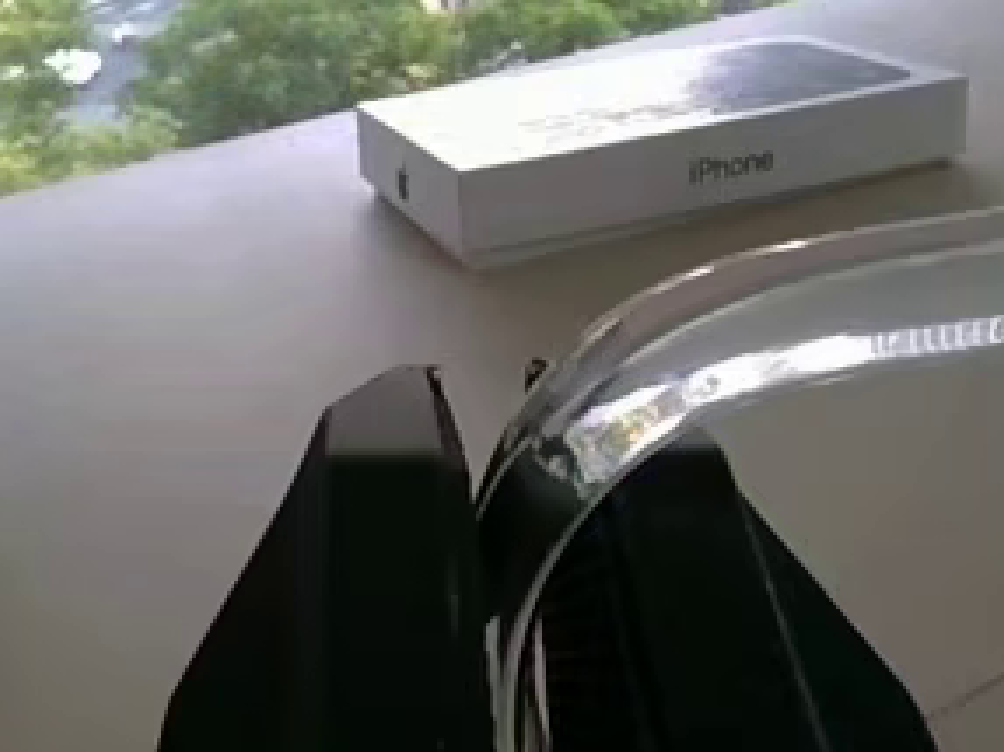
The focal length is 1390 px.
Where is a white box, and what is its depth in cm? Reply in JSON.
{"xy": [508, 166], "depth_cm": 39.8}
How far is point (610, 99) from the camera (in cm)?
44.6
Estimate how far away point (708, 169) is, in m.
0.414
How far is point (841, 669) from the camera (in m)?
0.068
